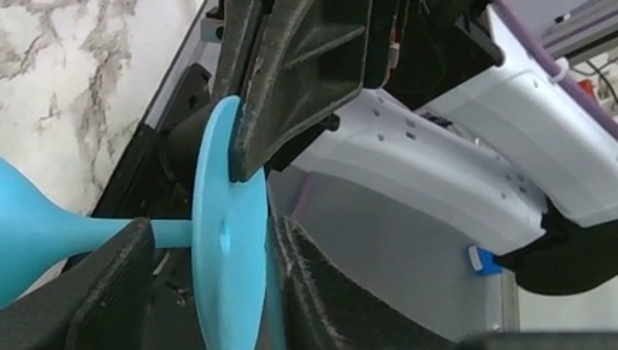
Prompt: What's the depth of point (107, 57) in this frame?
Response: 0.467 m.

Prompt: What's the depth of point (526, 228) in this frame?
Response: 0.461 m.

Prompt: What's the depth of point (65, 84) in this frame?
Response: 0.427 m.

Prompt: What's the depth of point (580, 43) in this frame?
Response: 0.667 m.

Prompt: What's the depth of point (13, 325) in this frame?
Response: 0.079 m.

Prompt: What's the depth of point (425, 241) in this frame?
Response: 0.748 m.

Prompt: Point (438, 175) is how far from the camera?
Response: 0.434 m.

